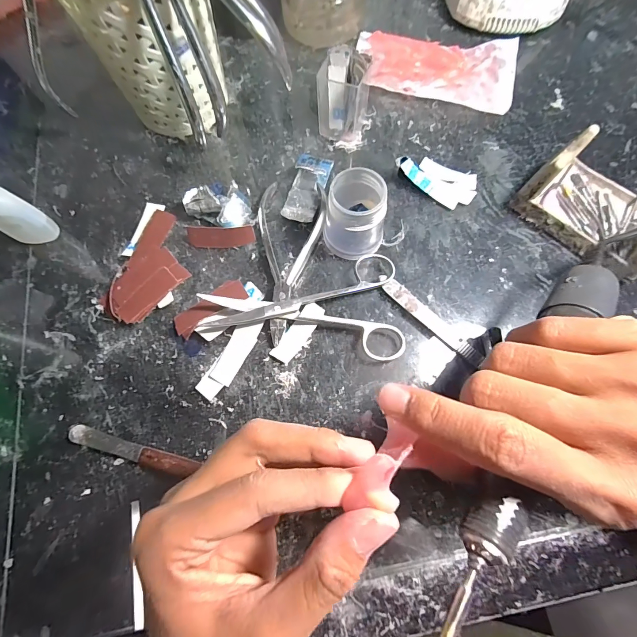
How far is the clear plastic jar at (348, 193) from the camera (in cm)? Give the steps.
Edges: (362, 167), (349, 260)
Physical size ≈ 6.6 cm
Apparent size = sqrt((362 - 349)^2 + (260 - 167)^2) = 94 px
Focal length ≈ 350 px
Distance = focal length * physical size / apparent size = 350 * 6.6 / 94 = 24.6 cm
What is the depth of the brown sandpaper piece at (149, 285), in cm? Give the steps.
Edges: (110, 314), (173, 256)
Physical size ≈ 6.2 cm
Apparent size = sqrt((173 - 110)^2 + (314 - 256)^2) = 86 px
Distance = focal length * physical size / apparent size = 350 * 6.2 / 86 = 25.2 cm
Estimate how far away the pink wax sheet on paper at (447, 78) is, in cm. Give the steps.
Edges: (357, 50), (517, 58)
Physical size ≈ 14.4 cm
Apparent size = sqrt((517 - 357)^2 + (58 - 50)^2) = 160 px
Distance = focal length * physical size / apparent size = 350 * 14.4 / 160 = 31.5 cm
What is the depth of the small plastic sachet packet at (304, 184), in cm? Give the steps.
Edges: (316, 158), (296, 222)
Physical size ≈ 5.3 cm
Apparent size = sqrt((316 - 296)^2 + (222 - 158)^2) = 67 px
Distance = focal length * physical size / apparent size = 350 * 5.3 / 67 = 27.7 cm
